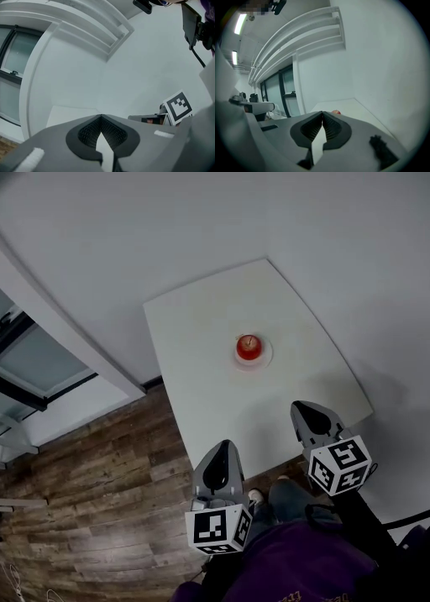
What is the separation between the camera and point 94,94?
90.9 centimetres

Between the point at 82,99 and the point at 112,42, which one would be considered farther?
the point at 112,42

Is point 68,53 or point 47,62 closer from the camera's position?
point 47,62

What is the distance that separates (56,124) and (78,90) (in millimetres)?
509

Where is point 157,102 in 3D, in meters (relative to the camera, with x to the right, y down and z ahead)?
(0.382, 0.125, 0.385)

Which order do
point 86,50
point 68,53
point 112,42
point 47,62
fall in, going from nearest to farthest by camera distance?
point 47,62
point 68,53
point 86,50
point 112,42

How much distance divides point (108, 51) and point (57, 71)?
3.039 feet

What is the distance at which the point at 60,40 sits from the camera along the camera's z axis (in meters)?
0.550

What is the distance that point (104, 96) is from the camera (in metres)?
0.854

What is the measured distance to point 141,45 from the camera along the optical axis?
0.598m

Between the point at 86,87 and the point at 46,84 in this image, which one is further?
the point at 86,87

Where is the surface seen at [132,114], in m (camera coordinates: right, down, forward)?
(0.227, 0.254, 0.502)

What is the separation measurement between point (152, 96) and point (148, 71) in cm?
22.3

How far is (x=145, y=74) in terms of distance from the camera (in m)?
0.512

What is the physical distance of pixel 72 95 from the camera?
27.51 inches

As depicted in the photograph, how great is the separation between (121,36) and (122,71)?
2.273 feet

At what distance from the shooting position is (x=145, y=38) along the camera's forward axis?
1.871 feet

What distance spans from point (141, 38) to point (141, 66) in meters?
0.438

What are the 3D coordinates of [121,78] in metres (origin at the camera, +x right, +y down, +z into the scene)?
(0.169, -0.094, 0.719)

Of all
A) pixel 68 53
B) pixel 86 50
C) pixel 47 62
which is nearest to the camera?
pixel 47 62

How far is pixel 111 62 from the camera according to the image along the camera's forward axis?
94.6 cm

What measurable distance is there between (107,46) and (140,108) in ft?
3.775

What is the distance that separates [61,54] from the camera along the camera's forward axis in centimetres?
58.7
